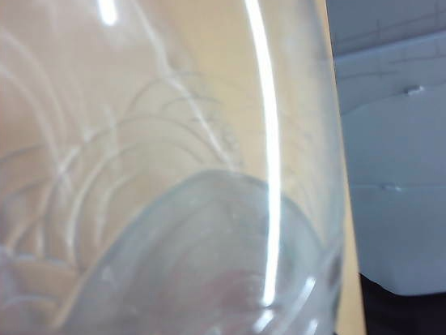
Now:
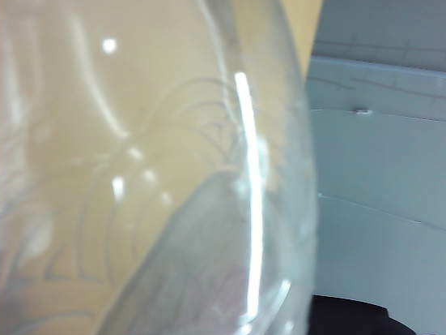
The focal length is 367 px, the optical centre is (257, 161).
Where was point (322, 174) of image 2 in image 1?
[393, 167]
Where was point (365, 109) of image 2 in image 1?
[416, 87]
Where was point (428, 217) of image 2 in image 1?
out of view
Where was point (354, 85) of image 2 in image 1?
[395, 68]
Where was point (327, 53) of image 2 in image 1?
[356, 47]
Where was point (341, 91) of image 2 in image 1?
[384, 78]
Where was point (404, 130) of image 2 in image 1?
out of view
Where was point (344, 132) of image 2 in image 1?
[401, 118]
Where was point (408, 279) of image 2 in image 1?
out of view
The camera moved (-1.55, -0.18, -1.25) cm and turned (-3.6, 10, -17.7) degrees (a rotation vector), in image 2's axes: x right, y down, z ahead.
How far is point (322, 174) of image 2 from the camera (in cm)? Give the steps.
Match in image 1: (393, 167)
Lens distortion: small
Without the rotation = (393, 167) rotated by (3.6, -10, 17.7) degrees = (320, 174)
Parallax in x = 320 - 322 = -2 px, too small to triangulate
Estimated depth ≈ 171.8 cm
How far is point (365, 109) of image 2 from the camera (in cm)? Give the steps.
Match in image 1: (416, 87)
Lens distortion: small
Without the rotation = (416, 87) rotated by (3.6, -10, 17.7) degrees = (364, 108)
Parallax in x = 364 - 365 = -1 px, too small to triangulate
Estimated depth ≈ 163.2 cm
